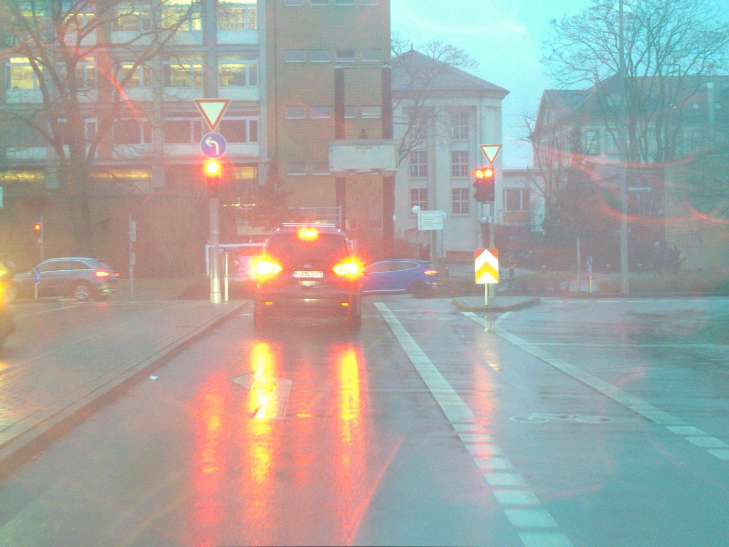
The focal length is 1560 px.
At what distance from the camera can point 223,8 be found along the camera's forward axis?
34519mm

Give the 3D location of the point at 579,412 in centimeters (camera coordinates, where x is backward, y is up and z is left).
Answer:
(-3443, -304, -473)

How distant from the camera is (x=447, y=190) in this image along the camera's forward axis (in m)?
34.8

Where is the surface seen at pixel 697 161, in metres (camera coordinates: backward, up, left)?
(-27.94, 1.98, -5.94)

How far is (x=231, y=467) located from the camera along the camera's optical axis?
34941 millimetres

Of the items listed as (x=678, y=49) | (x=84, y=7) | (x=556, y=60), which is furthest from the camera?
(x=556, y=60)

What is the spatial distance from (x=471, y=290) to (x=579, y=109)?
4607mm

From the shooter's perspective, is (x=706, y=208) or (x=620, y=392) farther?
(x=620, y=392)

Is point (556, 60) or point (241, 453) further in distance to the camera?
point (556, 60)

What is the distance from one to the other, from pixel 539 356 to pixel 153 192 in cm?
931

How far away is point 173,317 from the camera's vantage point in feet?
114

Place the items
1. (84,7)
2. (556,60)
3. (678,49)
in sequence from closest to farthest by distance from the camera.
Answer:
1. (678,49)
2. (84,7)
3. (556,60)

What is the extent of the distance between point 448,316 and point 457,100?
4.77 metres

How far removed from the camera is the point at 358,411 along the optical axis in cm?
3473

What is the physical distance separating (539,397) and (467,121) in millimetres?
6268

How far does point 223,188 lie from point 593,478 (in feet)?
34.0

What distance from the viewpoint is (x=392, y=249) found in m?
35.0

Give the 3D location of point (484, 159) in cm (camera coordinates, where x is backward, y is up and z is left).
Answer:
(-3467, 251, -266)

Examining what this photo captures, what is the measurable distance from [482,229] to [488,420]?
4.20 meters

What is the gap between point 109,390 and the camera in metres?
14.4

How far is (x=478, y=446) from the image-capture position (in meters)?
34.6

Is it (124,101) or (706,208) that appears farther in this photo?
(124,101)

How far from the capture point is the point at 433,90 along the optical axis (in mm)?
34757
